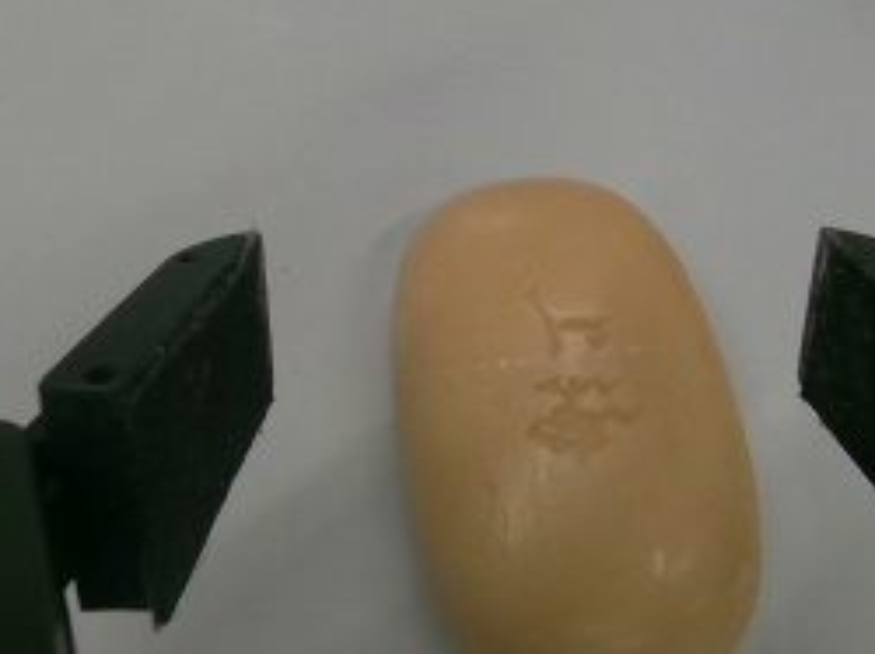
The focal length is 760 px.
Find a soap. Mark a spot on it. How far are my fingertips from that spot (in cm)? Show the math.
Where the fingertips would meet: pixel (523, 285), depth ~ 11.4 cm
Soap: pixel (568, 421), depth ~ 11.9 cm
Forward = object depth - fingertip depth = 11.9 - 11.4 = 0.5 cm
Right of the fingertips ~ 0.8 cm
Down from the fingertips ~ 2.2 cm
Total distance = sqrt(forward**2 + right**2 + down**2) = sqrt(0.5**2 + 0.8**2 + 2.2**2) = 2.4 cm
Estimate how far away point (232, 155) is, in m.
0.178
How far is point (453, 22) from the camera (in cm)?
20.3
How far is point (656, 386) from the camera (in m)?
0.123
